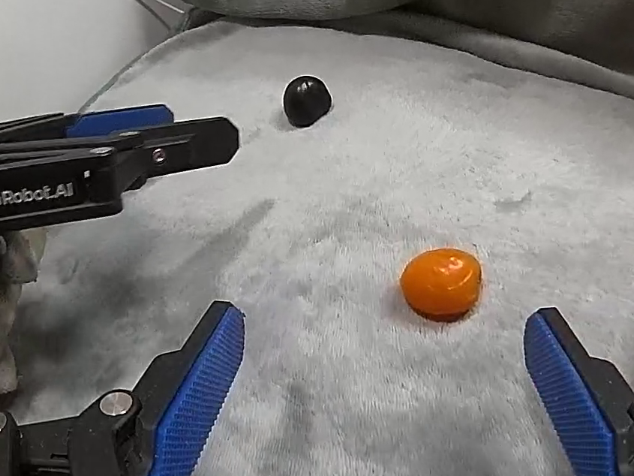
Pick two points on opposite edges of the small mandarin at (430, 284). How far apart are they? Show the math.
True size ≈ 2.9 cm
Edge pixels: (399, 284), (482, 284)
Size in pixels = 482 − 399 = 83 px
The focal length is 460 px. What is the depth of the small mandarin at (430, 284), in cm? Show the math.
Distance = focal length × true size / size in pixels = 460 × 2.9 / 83 = 16.1 cm
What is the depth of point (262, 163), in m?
0.238
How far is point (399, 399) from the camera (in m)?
0.144
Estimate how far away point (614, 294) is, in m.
0.152
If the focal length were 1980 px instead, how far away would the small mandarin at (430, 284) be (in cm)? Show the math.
Distance = focal length × true size / size in pixels = 1980 × 2.9 / 83 = 69.2 cm
